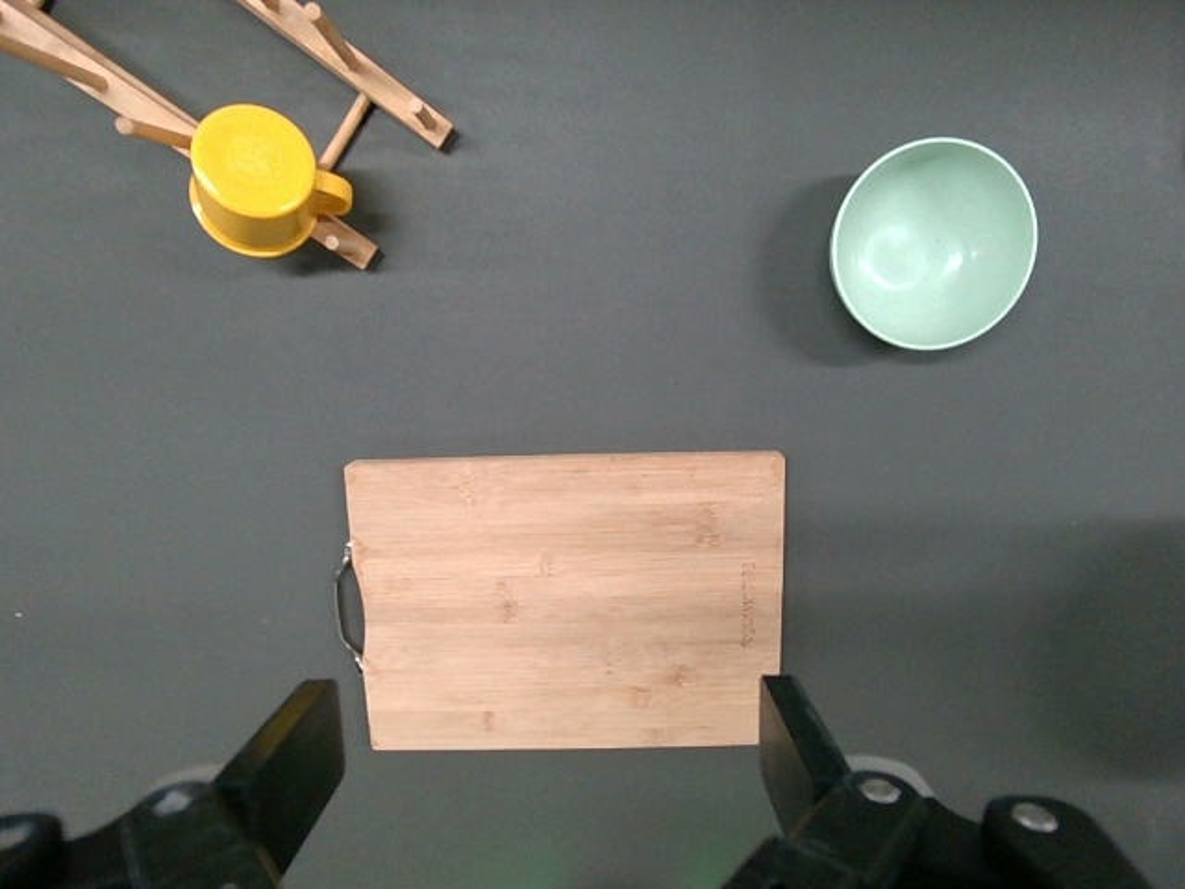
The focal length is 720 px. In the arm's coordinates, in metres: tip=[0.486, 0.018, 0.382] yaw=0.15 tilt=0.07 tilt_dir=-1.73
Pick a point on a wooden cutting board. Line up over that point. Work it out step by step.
Wooden cutting board: pixel (578, 601)
Spot straight below the gripper: (595, 457)
Offset right in the picture: about -0.016 m
Offset up in the picture: about -0.112 m
Picture right, in the arm's axes = (cos(yaw), sin(yaw)) = (cos(0.15), sin(0.15)) = (0.989, 0.149)
Picture up, in the arm's axes = (-sin(yaw), cos(yaw)) = (-0.149, 0.989)
Move = offset right * picture right + offset up * picture up = -0.016 * (0.989, 0.149) + (-0.112) * (-0.149, 0.989) = (0.001, -0.113) m
Target = tip + move = (0.486, 0.018) + (0.001, -0.113) = (0.487, -0.095) m
Length of the move = sqrt(0.001^2 + (-0.113)^2) = 0.113 m
Already lined up (within 0.02 m)? 0.113 >= 0.02, so no
